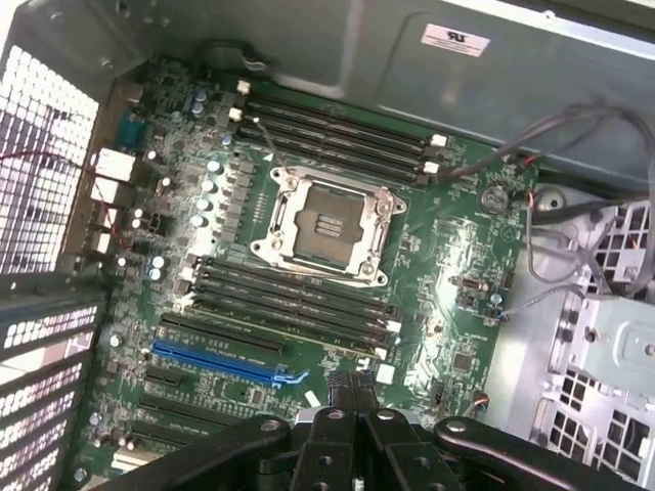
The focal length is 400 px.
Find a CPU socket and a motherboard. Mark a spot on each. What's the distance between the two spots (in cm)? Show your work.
CPU socket: at (331, 219), depth: about 29.6 cm
Motherboard: at (294, 248), depth: about 29.4 cm
Difference in the image plane: about 3.4 cm
Depth difference = 29.6 - 29.4 = 0.2 cm
Straight-line distance = sqrt(difference in the image plane^2 + depth difference^2) = sqrt(3.4^2 + 0.2^2) = 3.4 cm
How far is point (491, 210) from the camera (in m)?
0.30
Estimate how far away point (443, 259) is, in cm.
30.0
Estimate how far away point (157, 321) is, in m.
0.29
